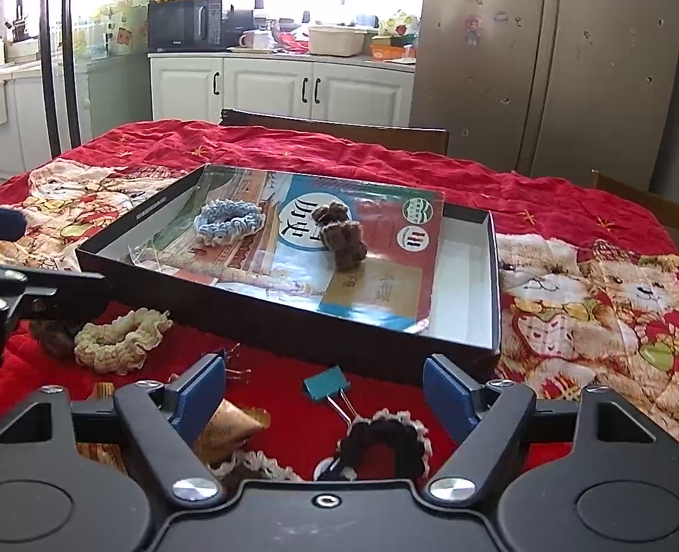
Q1. Looking from the camera, how much further away is the surface at (111, 106) than the surface at (612, 285)? Tell me briefly.
A1. by 5 ft

Q2. Looking from the camera, how much further away is the surface at (382, 96) than the surface at (554, 25)? Tell me briefly.
A2. by 2 ft

Q3. Looking from the camera, how much further away is the surface at (254, 95) than the surface at (440, 35)? Tell me briefly.
A3. by 2 ft

Q4. Please verify whether the lens is less than 3 ft from the surface at (311, 231).
A4. yes

